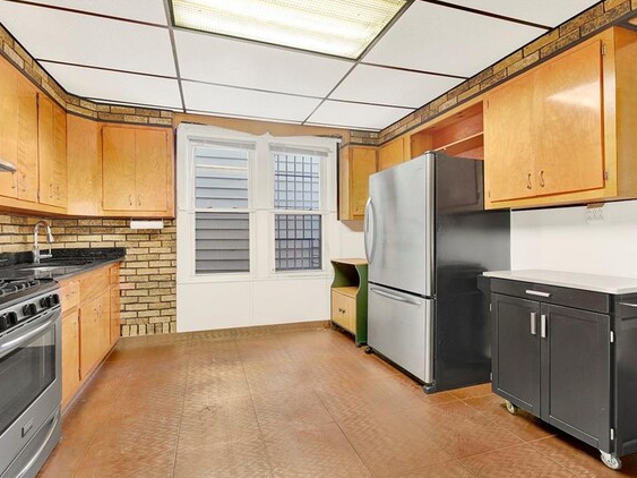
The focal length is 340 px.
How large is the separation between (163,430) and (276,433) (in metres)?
0.72

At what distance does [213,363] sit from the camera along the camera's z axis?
3.30 meters

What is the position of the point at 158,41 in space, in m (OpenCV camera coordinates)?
(-1.09, -1.34, 2.30)

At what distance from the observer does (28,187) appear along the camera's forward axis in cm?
247

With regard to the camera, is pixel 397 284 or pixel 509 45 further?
pixel 397 284

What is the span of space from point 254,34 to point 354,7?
2.22ft

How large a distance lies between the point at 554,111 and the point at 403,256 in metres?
1.46

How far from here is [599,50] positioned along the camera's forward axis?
2.10 metres

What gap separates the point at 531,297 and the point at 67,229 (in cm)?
426

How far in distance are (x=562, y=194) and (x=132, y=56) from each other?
10.3ft

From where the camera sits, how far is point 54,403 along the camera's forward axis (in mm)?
1915

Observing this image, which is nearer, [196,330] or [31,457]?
[31,457]

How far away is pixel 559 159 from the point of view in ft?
7.61

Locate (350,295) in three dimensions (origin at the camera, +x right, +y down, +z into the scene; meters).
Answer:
(0.36, 0.65, 4.03)

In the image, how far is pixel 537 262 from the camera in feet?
9.29

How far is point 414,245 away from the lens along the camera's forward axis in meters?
2.89

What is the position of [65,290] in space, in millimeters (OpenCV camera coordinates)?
(-1682, 342, 2205)

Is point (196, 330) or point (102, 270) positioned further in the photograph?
point (196, 330)

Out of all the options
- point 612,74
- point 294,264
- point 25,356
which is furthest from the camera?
point 294,264

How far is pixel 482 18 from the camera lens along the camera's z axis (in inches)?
85.3

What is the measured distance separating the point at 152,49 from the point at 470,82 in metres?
2.58

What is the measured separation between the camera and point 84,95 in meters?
3.23

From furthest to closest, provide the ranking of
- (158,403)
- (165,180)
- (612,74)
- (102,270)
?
(165,180) > (102,270) > (158,403) > (612,74)
